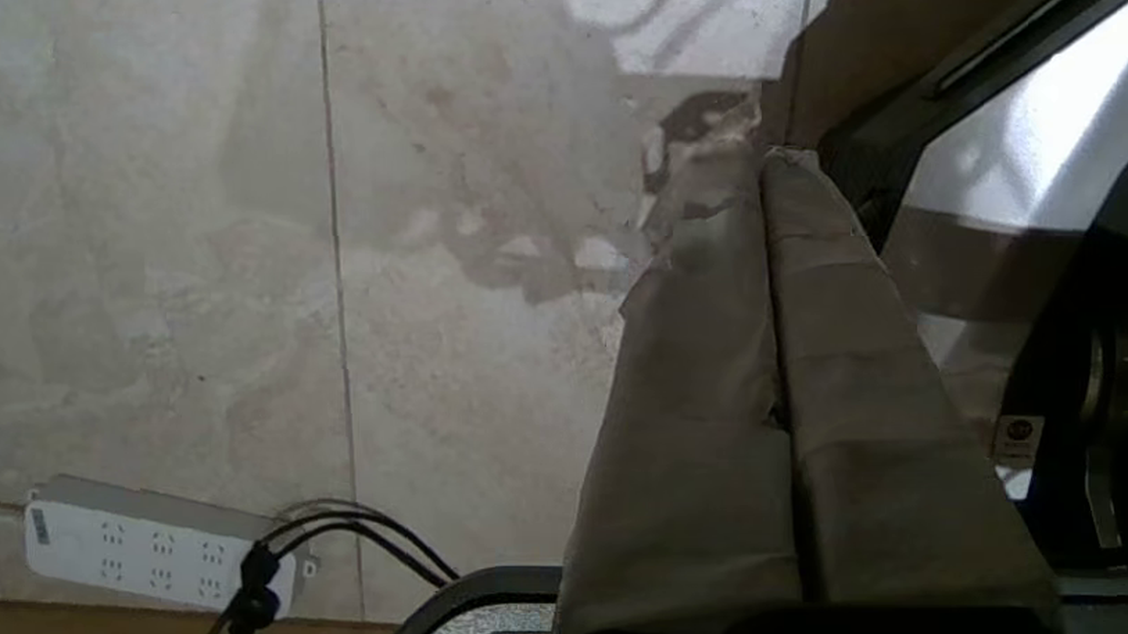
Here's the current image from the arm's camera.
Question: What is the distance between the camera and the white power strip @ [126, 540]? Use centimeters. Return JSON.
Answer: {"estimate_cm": 78.2}

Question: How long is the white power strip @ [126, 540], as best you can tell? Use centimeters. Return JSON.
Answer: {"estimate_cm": 19.0}

